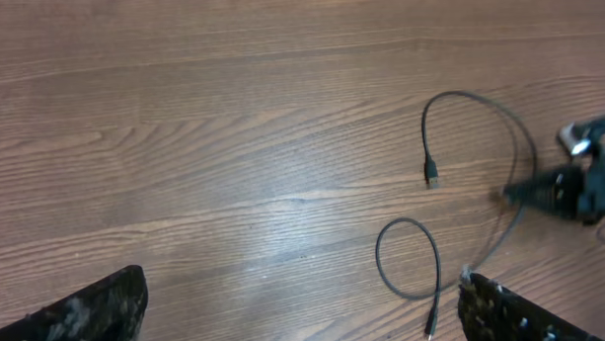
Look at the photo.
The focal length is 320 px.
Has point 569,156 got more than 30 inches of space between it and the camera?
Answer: No.
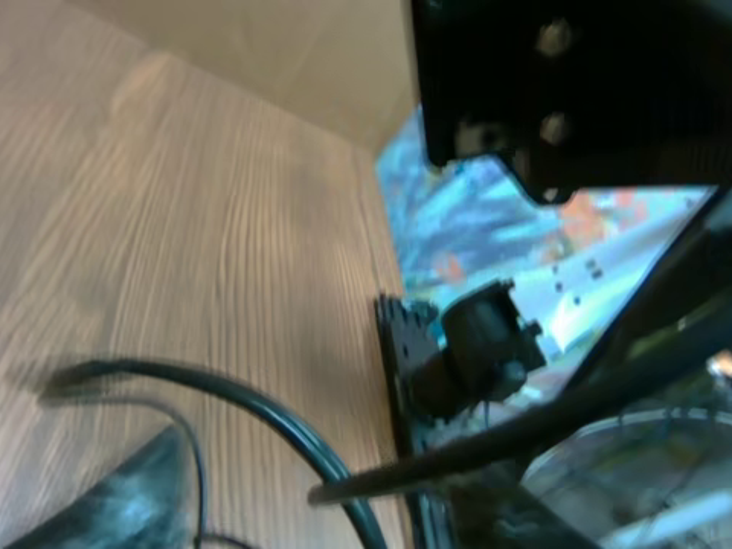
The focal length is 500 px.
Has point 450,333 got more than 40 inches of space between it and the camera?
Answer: No.
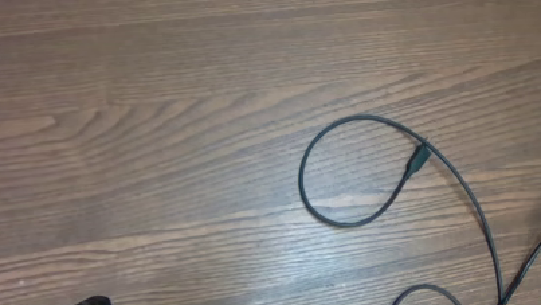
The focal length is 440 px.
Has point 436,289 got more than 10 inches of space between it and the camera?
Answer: Yes.
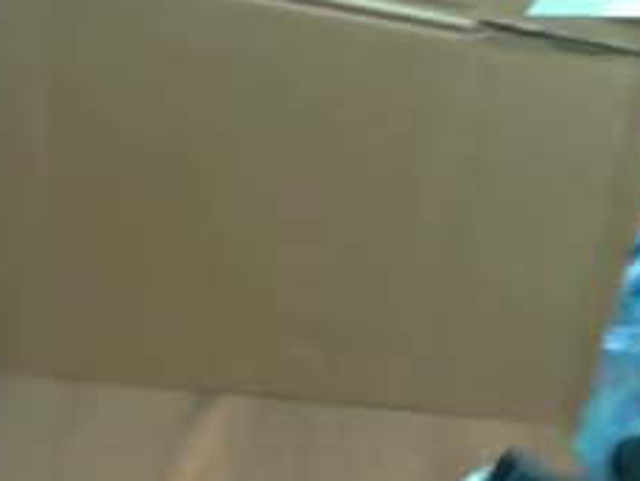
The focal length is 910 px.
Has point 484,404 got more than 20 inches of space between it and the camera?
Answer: Yes.
